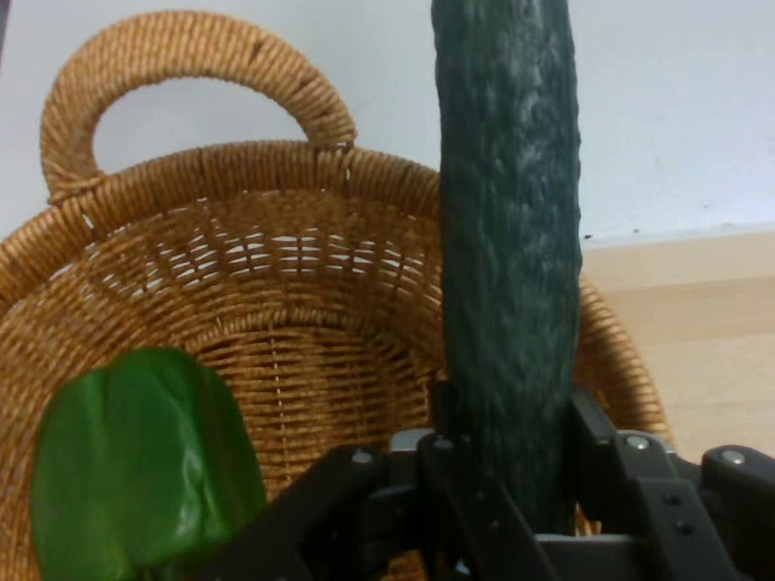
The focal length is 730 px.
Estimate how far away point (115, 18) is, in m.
0.386
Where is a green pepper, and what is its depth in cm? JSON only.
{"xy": [133, 466], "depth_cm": 23.7}
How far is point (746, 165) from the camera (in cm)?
32.9
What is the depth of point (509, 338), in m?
0.150
